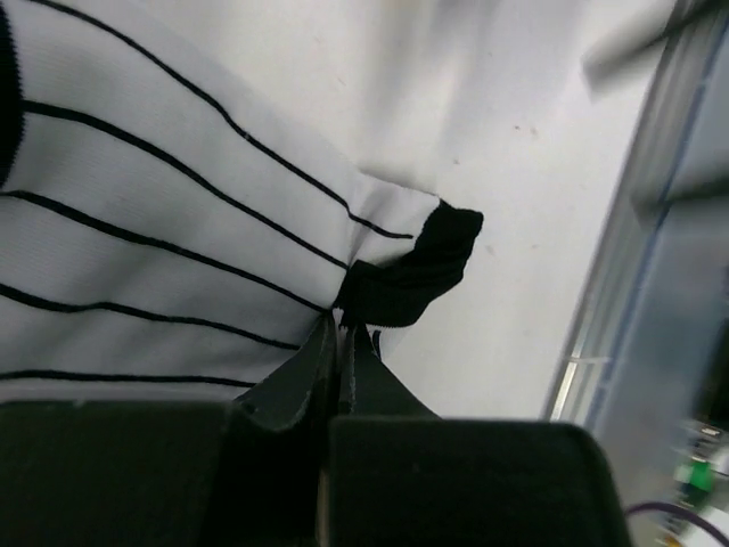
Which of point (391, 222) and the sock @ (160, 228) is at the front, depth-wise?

sock @ (160, 228)

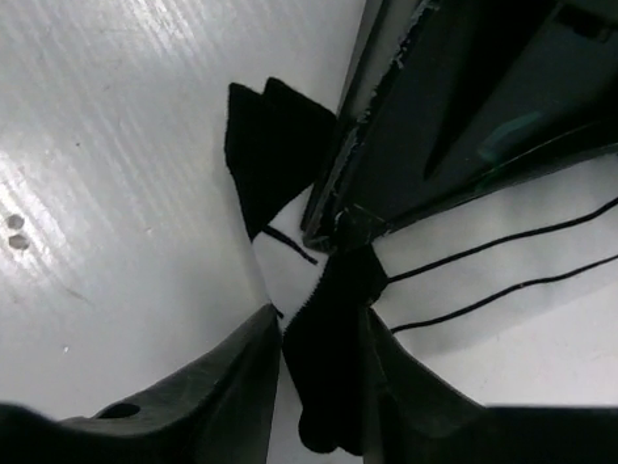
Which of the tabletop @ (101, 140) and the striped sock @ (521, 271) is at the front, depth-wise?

tabletop

